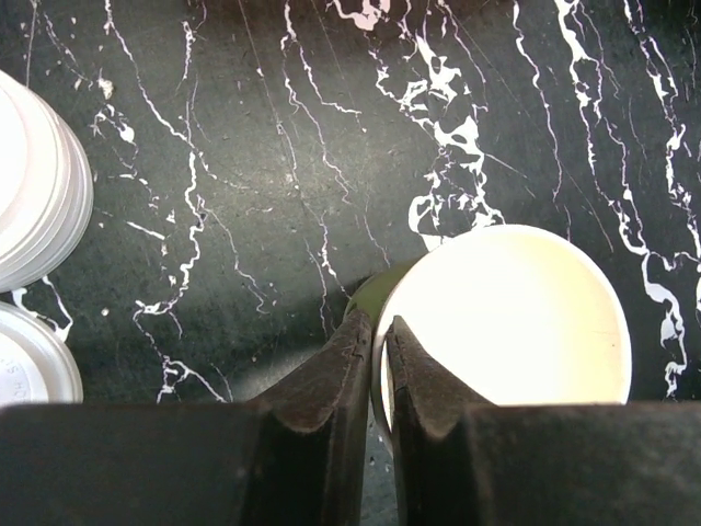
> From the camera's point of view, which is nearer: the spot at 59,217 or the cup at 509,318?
the cup at 509,318
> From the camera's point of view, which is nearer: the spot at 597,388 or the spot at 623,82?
the spot at 597,388
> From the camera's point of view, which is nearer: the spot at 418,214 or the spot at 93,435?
the spot at 93,435
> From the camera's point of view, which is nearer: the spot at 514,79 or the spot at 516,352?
the spot at 516,352
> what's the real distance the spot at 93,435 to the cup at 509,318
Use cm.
15.1 centimeters
